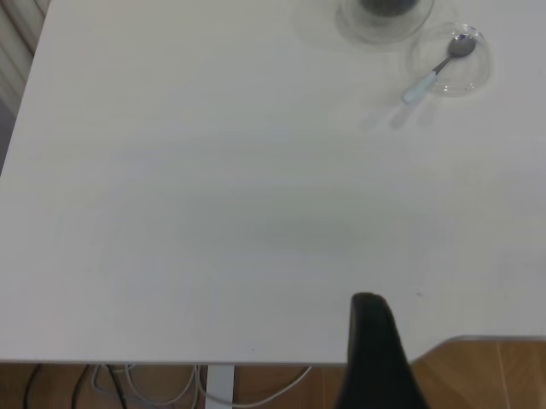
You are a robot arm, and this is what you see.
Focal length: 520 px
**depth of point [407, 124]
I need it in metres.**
0.552 m

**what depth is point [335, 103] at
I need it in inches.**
22.4 in

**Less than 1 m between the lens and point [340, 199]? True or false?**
True

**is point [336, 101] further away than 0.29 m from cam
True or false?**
True

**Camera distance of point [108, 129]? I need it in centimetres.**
57.4 cm

